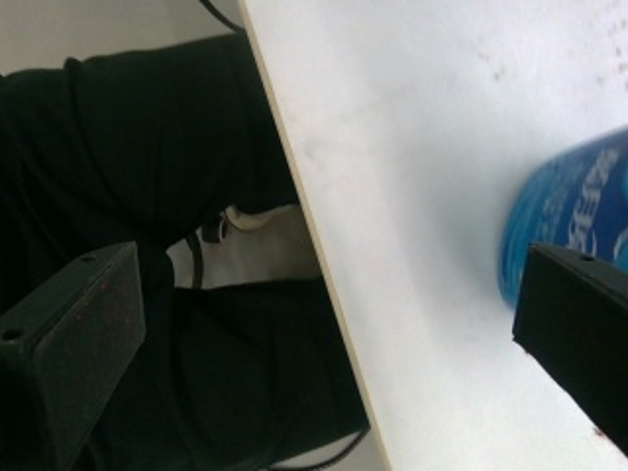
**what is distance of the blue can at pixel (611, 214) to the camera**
15.0 cm

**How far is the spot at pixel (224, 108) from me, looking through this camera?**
36.5 cm

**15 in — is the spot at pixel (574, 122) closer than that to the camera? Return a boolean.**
true

